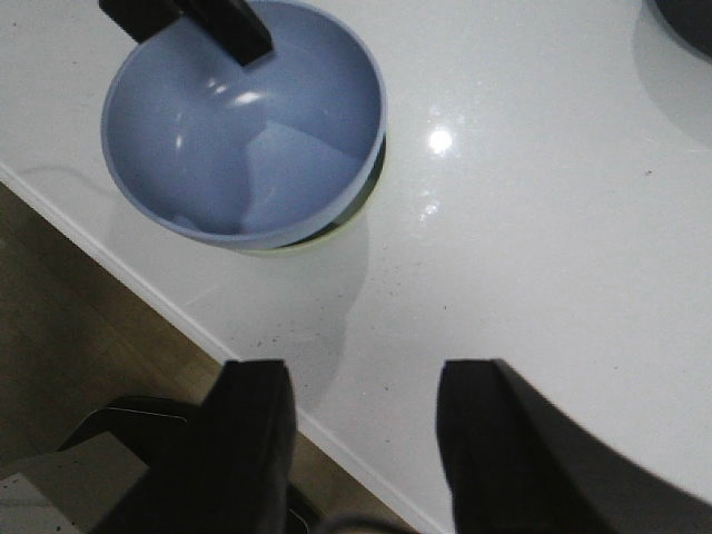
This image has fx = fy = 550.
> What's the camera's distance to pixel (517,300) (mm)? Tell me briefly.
Pixel (517,300) lies at roughly 343 millimeters from the camera.
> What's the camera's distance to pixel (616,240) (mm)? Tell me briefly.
Pixel (616,240) lies at roughly 356 millimeters from the camera.
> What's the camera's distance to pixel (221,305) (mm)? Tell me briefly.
Pixel (221,305) lies at roughly 343 millimeters from the camera.
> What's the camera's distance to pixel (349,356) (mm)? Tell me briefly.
Pixel (349,356) lies at roughly 332 millimeters from the camera.
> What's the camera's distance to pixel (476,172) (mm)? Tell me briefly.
Pixel (476,172) lies at roughly 374 millimeters from the camera.
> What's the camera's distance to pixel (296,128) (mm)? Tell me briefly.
Pixel (296,128) lies at roughly 359 millimeters from the camera.
